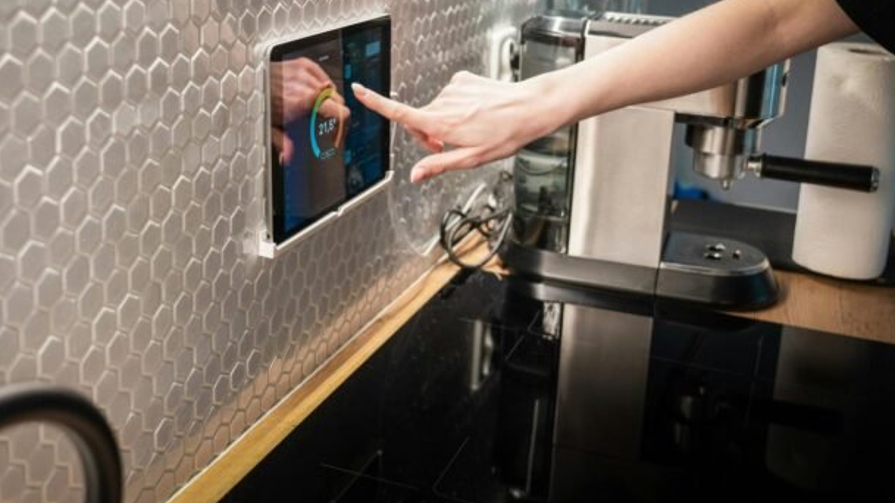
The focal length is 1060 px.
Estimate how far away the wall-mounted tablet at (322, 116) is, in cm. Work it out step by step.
Opposite edges: (388, 16), (276, 244)
True size ≈ 24.8 cm
Apparent size = sqrt((388 - 276)^2 + (244 - 16)^2) = 254 px
Distance from the camera = focal length * true size / apparent size = 1060 * 24.8 / 254 = 103.5 cm
